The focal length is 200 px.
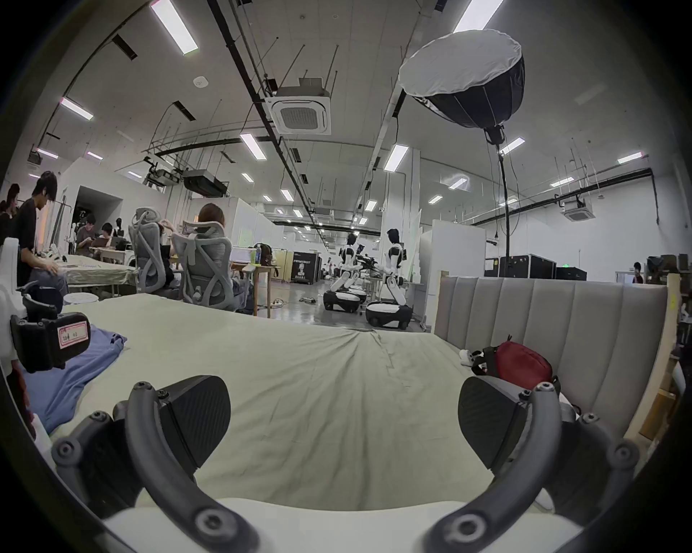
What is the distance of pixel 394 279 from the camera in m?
3.133

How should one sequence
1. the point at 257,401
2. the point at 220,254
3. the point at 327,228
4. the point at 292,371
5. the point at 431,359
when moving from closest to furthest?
the point at 257,401 → the point at 292,371 → the point at 431,359 → the point at 220,254 → the point at 327,228

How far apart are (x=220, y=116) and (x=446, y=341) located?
7121 millimetres

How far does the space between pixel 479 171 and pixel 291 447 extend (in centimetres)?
829.3

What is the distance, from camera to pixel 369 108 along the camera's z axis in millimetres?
3970

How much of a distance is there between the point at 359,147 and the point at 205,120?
197.25 inches

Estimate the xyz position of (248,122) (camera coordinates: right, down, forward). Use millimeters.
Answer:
(-2737, -4303, 4226)

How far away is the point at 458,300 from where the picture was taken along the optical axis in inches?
36.15

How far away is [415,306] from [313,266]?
434.9cm

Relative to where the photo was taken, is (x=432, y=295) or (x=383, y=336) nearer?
(x=383, y=336)

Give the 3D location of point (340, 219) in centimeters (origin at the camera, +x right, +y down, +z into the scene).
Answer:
(-25.6, -227.8, 802.3)

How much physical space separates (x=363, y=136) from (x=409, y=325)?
5368mm

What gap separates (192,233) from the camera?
45.06 inches

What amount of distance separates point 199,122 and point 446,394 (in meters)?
7.863

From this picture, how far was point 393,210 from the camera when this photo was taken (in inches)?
239.86

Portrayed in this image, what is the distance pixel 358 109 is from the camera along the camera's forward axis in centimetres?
405.8

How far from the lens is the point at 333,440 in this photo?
30.0 centimetres

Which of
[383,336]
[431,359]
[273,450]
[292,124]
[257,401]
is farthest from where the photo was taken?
[292,124]

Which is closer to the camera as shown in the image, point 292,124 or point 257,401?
point 257,401

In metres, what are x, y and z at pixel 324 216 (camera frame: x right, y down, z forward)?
(-0.895, -2.403, 8.008)

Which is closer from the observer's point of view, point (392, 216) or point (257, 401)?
point (257, 401)

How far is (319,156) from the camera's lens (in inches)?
249.87

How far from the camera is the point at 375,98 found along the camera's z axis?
3.575 meters
